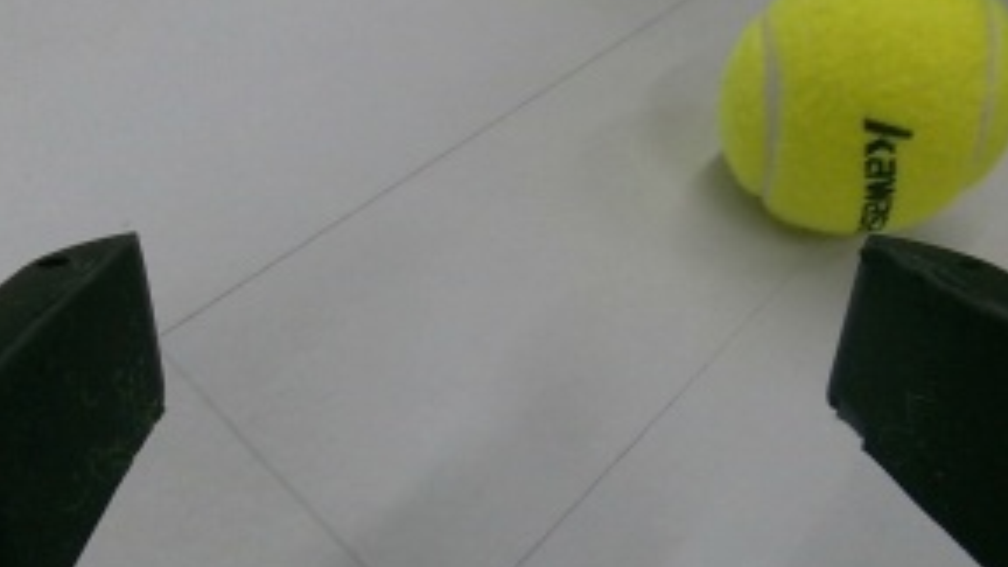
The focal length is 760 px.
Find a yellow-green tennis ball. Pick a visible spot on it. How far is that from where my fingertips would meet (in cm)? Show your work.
Where the fingertips would meet: at (481, 303), depth: about 10.8 cm
Yellow-green tennis ball: at (876, 68), depth: about 16.1 cm
Forward = object depth - fingertip depth = 16.1 - 10.8 = 5.3 cm
Right of the fingertips: about 8.7 cm
Down from the fingertips: about -5.3 cm
Total distance = sqrt(forward^2 + right^2 + down^2) = sqrt(5.3^2 + 8.7^2 + (-5.3)^2) = 11.5 cm
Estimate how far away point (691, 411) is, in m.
0.173
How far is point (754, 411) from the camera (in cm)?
17.4
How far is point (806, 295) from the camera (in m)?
0.196
